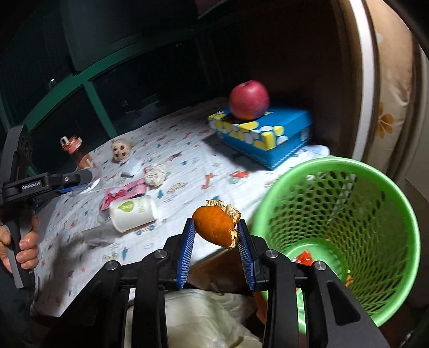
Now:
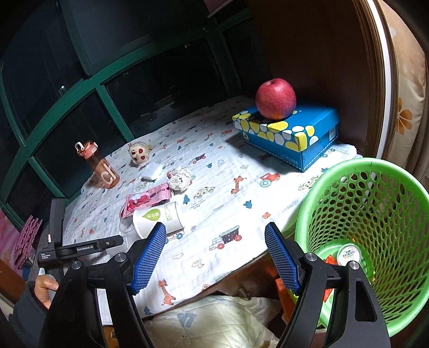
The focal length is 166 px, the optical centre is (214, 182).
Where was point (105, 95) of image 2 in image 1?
[92, 91]
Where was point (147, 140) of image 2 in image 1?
[129, 137]
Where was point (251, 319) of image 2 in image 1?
[222, 313]
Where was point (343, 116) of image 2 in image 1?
[318, 119]
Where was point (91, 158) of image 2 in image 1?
[75, 153]
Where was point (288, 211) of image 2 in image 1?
[252, 206]
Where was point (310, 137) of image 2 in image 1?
[277, 136]
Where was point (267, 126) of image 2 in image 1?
[238, 125]
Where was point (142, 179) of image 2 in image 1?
[122, 175]
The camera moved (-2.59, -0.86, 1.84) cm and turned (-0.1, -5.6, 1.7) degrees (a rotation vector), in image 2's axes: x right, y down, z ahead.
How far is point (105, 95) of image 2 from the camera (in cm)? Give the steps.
In image 1: (92, 91)
Lens distortion: too large to triangulate
Depth ≈ 57.0 cm
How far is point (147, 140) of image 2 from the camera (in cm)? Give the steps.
In image 1: (129, 137)
Lens distortion: too large to triangulate
Depth ≈ 75.4 cm
